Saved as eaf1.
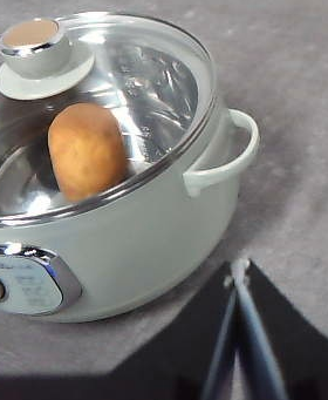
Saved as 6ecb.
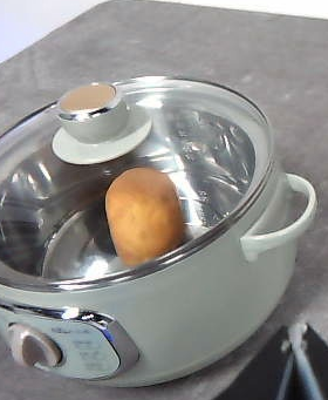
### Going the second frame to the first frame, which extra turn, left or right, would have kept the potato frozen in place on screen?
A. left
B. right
A

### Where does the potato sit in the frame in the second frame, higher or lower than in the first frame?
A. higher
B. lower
B

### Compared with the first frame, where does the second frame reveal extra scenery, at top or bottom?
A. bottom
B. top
B

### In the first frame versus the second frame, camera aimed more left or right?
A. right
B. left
A

